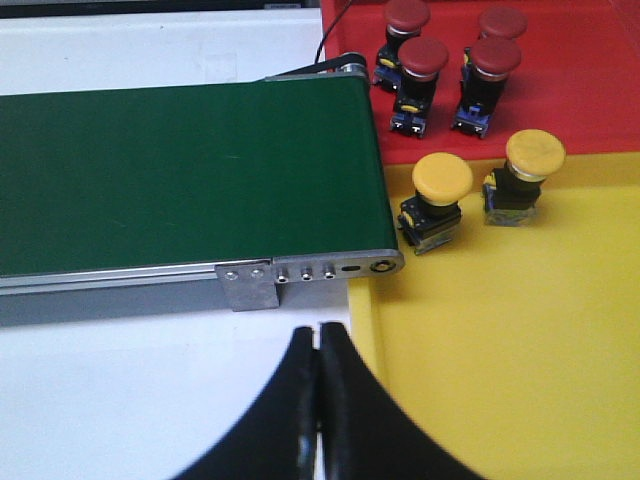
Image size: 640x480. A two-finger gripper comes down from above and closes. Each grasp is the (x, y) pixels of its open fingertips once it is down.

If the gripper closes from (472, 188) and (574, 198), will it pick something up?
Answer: Yes

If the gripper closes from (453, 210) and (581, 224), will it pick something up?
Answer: No

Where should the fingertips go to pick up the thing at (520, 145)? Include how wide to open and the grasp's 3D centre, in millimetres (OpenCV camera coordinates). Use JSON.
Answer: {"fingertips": [[481, 161], [561, 197]], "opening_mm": 59, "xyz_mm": [143, -35, 348]}

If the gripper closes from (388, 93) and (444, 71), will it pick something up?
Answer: Yes

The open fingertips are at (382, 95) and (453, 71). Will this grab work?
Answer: Yes

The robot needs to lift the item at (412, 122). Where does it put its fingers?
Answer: [[380, 77], [454, 88]]

